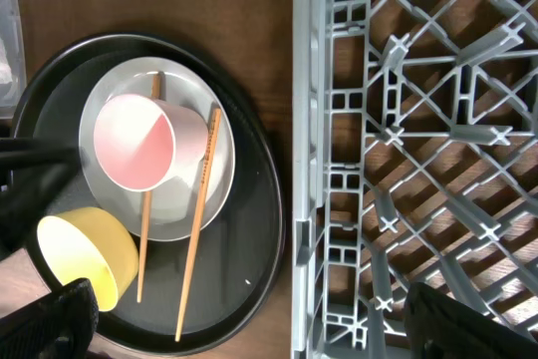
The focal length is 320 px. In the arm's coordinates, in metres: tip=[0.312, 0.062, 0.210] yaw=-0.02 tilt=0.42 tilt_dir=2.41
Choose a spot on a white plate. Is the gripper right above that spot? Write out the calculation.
White plate: at (185, 91)
Spot straight below the gripper: (308, 205)
Error right in the image ≈ -0.140 m
Error up in the image ≈ 0.085 m
Image right, in the arm's axes = (cos(yaw), sin(yaw)) = (cos(-0.02), sin(-0.02)) = (1.000, -0.020)
Image up, in the arm's axes = (-sin(yaw), cos(yaw)) = (0.020, 1.000)
Move = error right · image right + error up · image up = -0.140 · (1.000, -0.020) + 0.085 · (0.020, 1.000) = (-0.138, 0.088) m
New position = tip + move = (0.312, 0.062) + (-0.138, 0.088) = (0.174, 0.150) m
Distance to move = √((-0.138)² + 0.088²) = 0.164 m
Lined up (within 0.02 m)? 0.164 ≥ 0.02, so no
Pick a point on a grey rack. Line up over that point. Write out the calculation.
Grey rack: at (354, 340)
Spot straight below the gripper: (308, 205)
Error right in the image ≈ 0.035 m
Error up in the image ≈ -0.145 m
Image right, in the arm's axes = (cos(yaw), sin(yaw)) = (cos(-0.02), sin(-0.02)) = (1.000, -0.020)
Image up, in the arm's axes = (-sin(yaw), cos(yaw)) = (0.020, 1.000)
Move = error right · image right + error up · image up = 0.035 · (1.000, -0.020) + (-0.145) · (0.020, 1.000) = (0.032, -0.146) m
New position = tip + move = (0.312, 0.062) + (0.032, -0.146) = (0.344, -0.084) m
Distance to move = √(0.032² + (-0.146)²) = 0.149 m
Already lined up (within 0.02 m)? 0.149 ≥ 0.02, so no
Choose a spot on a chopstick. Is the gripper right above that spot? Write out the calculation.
Chopstick: at (216, 115)
Spot straight below the gripper: (308, 205)
Error right in the image ≈ -0.101 m
Error up in the image ≈ 0.060 m
Image right, in the arm's axes = (cos(yaw), sin(yaw)) = (cos(-0.02), sin(-0.02)) = (1.000, -0.020)
Image up, in the arm's axes = (-sin(yaw), cos(yaw)) = (0.020, 1.000)
Move = error right · image right + error up · image up = -0.101 · (1.000, -0.020) + 0.060 · (0.020, 1.000) = (-0.100, 0.062) m
New position = tip + move = (0.312, 0.062) + (-0.100, 0.062) = (0.212, 0.124) m
Distance to move = √((-0.100)² + 0.062²) = 0.118 m
Lined up (within 0.02 m)? 0.118 ≥ 0.02, so no
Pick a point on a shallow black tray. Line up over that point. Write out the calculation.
Shallow black tray: at (241, 247)
Spot straight below the gripper: (308, 205)
Error right in the image ≈ -0.082 m
Error up in the image ≈ -0.075 m
Image right, in the arm's axes = (cos(yaw), sin(yaw)) = (cos(-0.02), sin(-0.02)) = (1.000, -0.020)
Image up, in the arm's axes = (-sin(yaw), cos(yaw)) = (0.020, 1.000)
Move = error right · image right + error up · image up = -0.082 · (1.000, -0.020) + (-0.075) · (0.020, 1.000) = (-0.084, -0.073) m
New position = tip + move = (0.312, 0.062) + (-0.084, -0.073) = (0.228, -0.011) m
Distance to move = √((-0.084)² + (-0.073)²) = 0.111 m
Already lined up (within 0.02 m)? 0.111 ≥ 0.02, so no
